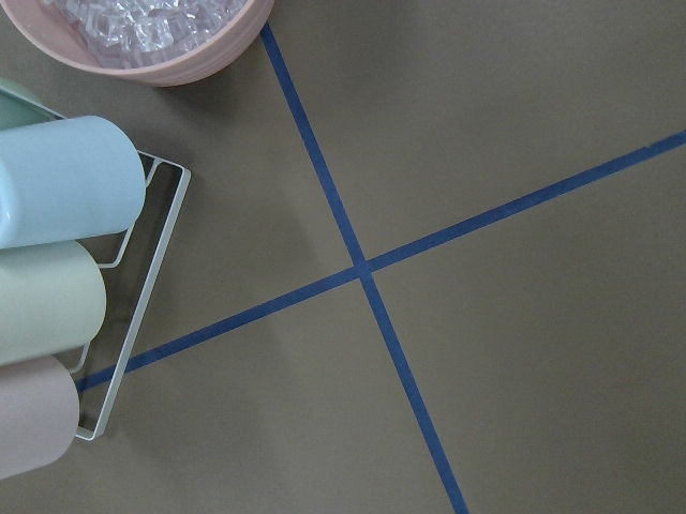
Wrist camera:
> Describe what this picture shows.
A grey-brown surface with crossing blue lines holds a white wire rack of pastel cups at the left and, at the top left, part of a pink bowl filled with clear, shiny pieces.
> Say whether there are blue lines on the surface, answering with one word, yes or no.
Yes
> Estimate the camera's range to the spot at column 358, row 433. Report lengths in cm. Just the number.
38.1
> Depth estimate for the spot at column 368, row 377, please. Report lengths in cm. Just the number.
38.1
> Depth check: which is nearer the camera, the spot at column 40, row 329 or the pink bowl located at column 161, row 36?
spot at column 40, row 329
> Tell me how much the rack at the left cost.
I can't tell what the rack cost from the photo.
> Estimate the camera's range to the spot at column 534, row 420. Report lengths in cm. Just the number.
37.0
